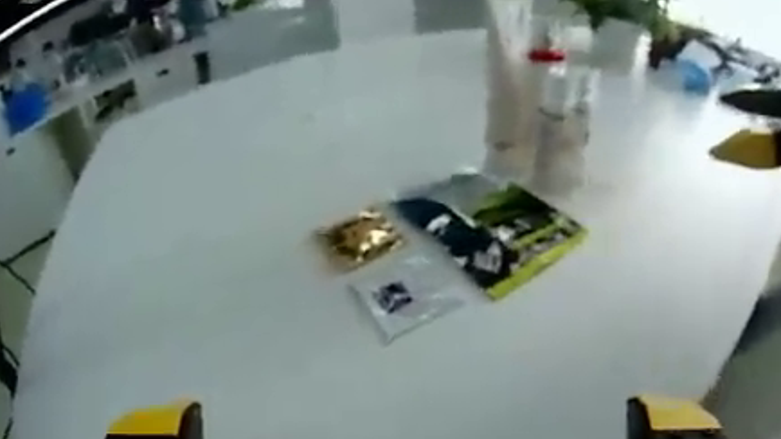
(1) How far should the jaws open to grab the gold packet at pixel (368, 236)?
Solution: That'd be about 6.1 centimeters.
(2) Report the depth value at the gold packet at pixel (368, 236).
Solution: 32.8 centimeters.
